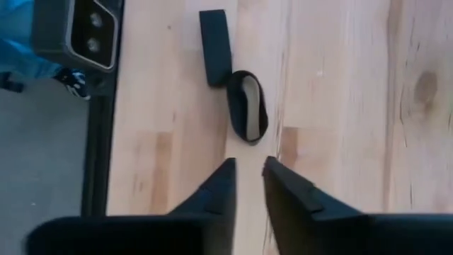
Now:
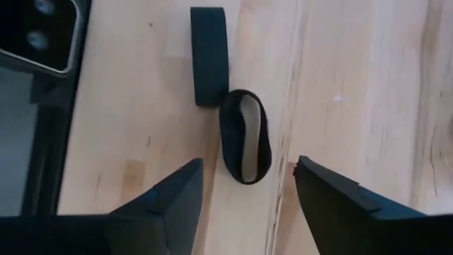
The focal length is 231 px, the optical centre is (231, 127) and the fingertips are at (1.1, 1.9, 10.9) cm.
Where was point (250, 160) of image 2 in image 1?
[252, 125]
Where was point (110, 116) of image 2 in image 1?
[143, 100]
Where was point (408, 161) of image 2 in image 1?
[381, 120]
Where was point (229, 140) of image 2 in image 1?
[235, 112]
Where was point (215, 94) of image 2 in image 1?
[221, 78]
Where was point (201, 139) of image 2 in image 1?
[213, 112]
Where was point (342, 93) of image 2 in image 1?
[323, 68]
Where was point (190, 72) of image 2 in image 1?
[202, 61]
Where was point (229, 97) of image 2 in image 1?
[233, 79]
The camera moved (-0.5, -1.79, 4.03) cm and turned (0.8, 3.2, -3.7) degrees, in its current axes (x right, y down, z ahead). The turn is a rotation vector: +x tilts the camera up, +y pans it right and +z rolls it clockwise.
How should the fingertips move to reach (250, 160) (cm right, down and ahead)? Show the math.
Same point in image 1: (252, 125)
Lens distortion: small
With the camera's turn undone = (252, 125) rotated by (-0.8, -3.2, 3.7) degrees = (239, 129)
Shift in y = 129 − 160 = -31 px
Pixels from centre = 129 − 127 = 2 px
Depth = (focal length × move down − pixels from centre × move ahead) / shift = (231 × (-1.79) − 2 × 4.03) / (-31) = (-413.49 − 8.06) / (-31) = -421.55 / (-31) = 13.6 cm
Right of the camera = (x − centre x) × depth / focal length = (250 − 231) × 13.6 / 231 = 1.1 cm
Down from the camera = (y − centre y) × depth / focal length = (160 − 127) × 13.6 / 231 = 1.9 cm
Offset = (right, down, depth) − fingertips = (1.1, 1.9, 13.6) − (1.1, 1.9, 10.9) = (0.0, 0.0, 2.7) cm
Between the fingers? no
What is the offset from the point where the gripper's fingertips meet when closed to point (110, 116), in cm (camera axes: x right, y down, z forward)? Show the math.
Same point in image 1: (143, 100)
Lens distortion: small
With the camera's turn undone = (143, 100) rotated by (-0.8, -3.2, 3.7) degrees = (130, 97)
Shift in x = 130 − 110 = 20 px
Pixels from centre = 130 − 231 = -101 px
Depth = (focal length × move right − pixels from centre × move ahead) / shift = (231 × (-0.5) − (-101) × 4.03) / 20 = (-115.5 − (-407.03)) / 20 = 291.53 / 20 = 14.6 cm
Right of the camera = (x − centre x) × depth / focal length = (110 − 231) × 14.6 / 231 = -7.6 cm
Down from the camera = (y − centre y) × depth / focal length = (116 − 127) × 14.6 / 231 = -0.7 cm
Offset = (right, down, depth) − fingertips = (-7.6, -0.7, 14.6) − (1.1, 1.9, 10.9) = (-8.7, -2.6, 3.7) cm
Between the fingers? no
